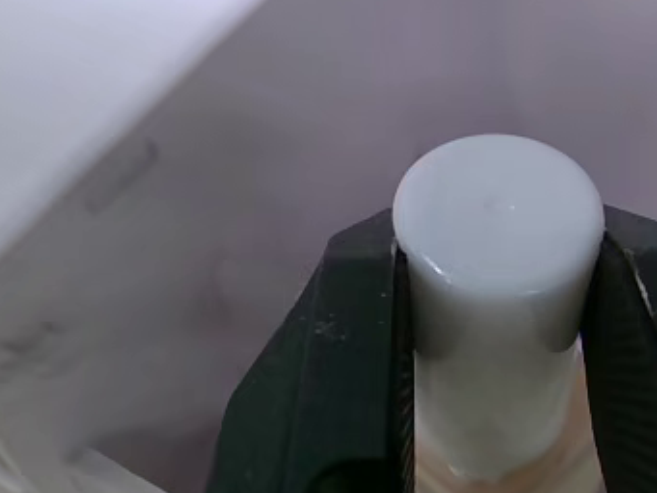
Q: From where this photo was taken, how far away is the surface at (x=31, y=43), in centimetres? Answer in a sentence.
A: The surface at (x=31, y=43) lies at roughly 18.4 centimetres from the camera.
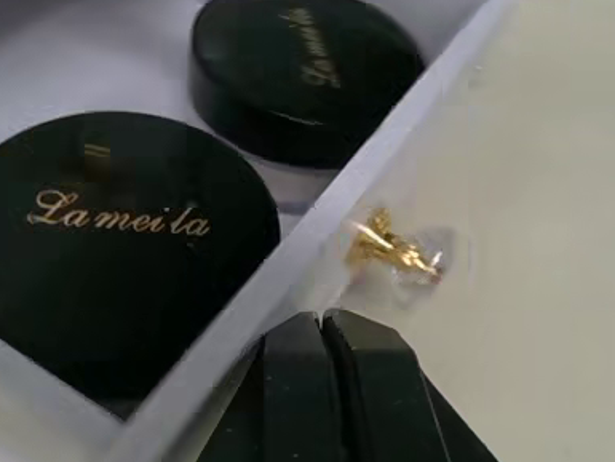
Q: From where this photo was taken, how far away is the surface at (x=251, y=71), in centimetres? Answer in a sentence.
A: The surface at (x=251, y=71) lies at roughly 13.7 centimetres from the camera.
